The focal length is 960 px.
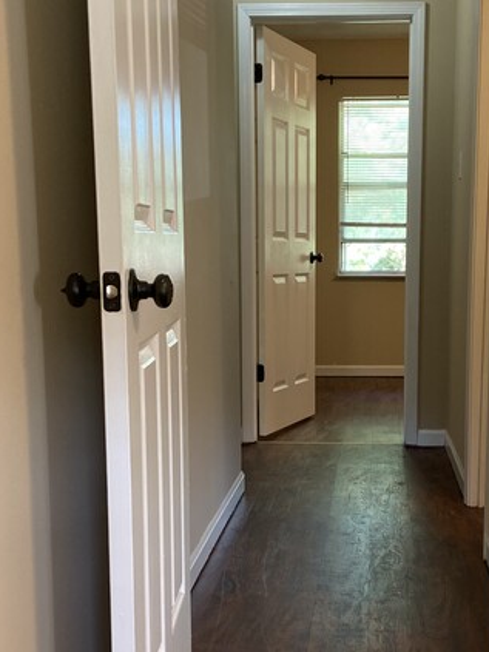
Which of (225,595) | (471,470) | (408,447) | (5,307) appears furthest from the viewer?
(408,447)

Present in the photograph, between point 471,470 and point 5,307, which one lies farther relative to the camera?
point 471,470

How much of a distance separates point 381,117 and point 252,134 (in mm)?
2282

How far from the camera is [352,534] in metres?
3.30

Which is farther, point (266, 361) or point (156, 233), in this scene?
point (266, 361)

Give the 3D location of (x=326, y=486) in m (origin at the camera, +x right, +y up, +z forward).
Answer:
(0.34, -0.67, 3.95)

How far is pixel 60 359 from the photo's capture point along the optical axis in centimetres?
168

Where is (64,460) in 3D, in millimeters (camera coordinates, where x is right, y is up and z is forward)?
(-313, -235, 1689)

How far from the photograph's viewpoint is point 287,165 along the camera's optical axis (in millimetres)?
5163

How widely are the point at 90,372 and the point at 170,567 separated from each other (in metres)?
0.42

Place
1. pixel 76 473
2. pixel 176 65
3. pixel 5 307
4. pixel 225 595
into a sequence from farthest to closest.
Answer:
pixel 225 595, pixel 176 65, pixel 76 473, pixel 5 307

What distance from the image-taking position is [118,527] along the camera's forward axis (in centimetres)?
147

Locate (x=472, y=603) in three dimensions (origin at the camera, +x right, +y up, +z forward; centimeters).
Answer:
(65, -79, 264)

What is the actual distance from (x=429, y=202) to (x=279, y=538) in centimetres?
210

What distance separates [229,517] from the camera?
3469 millimetres

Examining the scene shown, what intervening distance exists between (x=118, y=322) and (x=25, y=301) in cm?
17

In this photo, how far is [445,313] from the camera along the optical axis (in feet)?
15.3

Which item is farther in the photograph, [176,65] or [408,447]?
[408,447]

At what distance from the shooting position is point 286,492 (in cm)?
386

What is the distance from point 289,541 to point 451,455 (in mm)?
1420

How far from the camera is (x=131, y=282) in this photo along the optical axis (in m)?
1.49

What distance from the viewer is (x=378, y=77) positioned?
6729mm

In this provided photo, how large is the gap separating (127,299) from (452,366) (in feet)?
10.4
